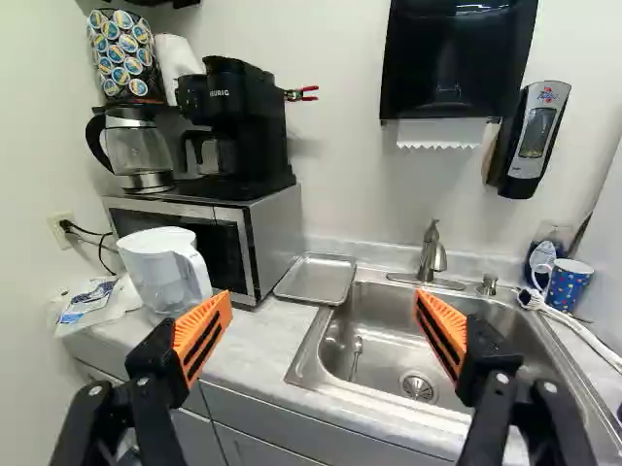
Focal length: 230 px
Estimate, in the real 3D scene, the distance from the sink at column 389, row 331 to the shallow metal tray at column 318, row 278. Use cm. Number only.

31.8

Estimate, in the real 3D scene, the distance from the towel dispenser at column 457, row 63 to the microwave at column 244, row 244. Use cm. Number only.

62.3

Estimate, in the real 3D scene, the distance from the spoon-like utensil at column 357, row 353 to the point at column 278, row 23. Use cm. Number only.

110.1

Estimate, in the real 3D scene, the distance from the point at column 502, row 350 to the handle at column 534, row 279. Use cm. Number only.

82.2

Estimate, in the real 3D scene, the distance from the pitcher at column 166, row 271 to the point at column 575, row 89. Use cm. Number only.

111.2

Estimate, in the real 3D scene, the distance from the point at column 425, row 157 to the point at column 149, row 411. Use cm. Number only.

85.5

